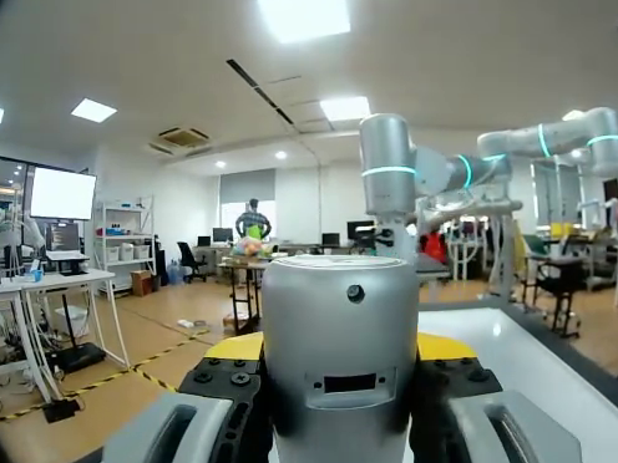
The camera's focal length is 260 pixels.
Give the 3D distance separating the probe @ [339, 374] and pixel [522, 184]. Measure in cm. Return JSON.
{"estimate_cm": 526.2}
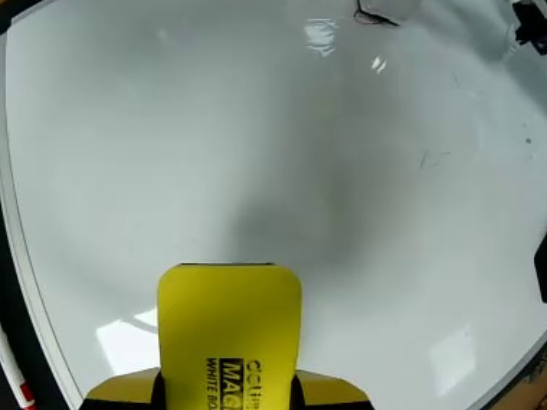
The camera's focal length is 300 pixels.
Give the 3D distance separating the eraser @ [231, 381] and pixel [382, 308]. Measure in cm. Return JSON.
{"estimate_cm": 16.2}
